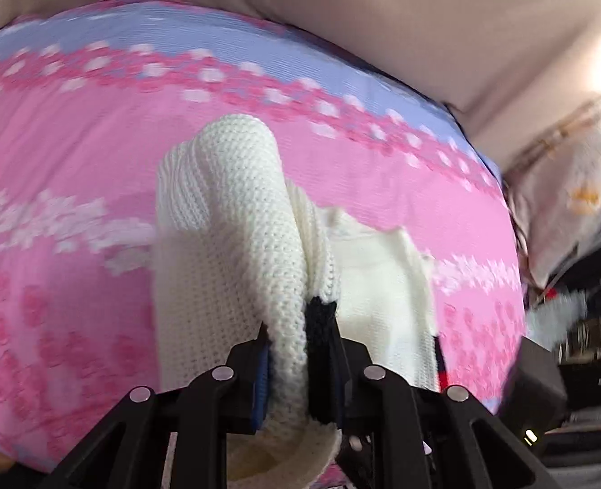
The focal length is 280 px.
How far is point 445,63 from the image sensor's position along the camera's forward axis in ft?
1.51

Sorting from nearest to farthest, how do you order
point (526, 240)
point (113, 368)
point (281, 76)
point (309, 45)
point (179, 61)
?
point (113, 368) < point (179, 61) < point (281, 76) < point (309, 45) < point (526, 240)

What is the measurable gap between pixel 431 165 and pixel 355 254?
0.33m

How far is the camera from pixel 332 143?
393 millimetres

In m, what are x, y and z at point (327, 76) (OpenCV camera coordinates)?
(0.053, -0.324, 0.465)

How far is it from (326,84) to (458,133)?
40.9 cm

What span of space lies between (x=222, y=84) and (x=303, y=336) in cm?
38.3

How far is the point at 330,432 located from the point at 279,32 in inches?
26.62

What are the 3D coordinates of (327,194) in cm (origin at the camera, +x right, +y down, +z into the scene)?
(3.4, -6.3, 35.1)

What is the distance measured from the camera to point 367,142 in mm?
432

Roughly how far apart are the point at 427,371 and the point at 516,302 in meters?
0.44

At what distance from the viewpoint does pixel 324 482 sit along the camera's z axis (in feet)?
0.71

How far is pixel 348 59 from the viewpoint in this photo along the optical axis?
0.54 m

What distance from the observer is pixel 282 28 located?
0.50m

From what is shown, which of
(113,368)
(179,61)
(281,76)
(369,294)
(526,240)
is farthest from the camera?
(526,240)

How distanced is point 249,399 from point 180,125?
0.32 meters

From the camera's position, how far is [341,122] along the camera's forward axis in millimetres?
424

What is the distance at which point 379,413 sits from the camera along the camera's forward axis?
0.06m

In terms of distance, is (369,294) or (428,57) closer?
(369,294)

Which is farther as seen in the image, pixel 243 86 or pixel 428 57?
pixel 428 57

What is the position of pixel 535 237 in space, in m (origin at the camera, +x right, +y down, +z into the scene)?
(0.676, -0.023, 0.587)

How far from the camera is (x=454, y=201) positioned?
0.50 m
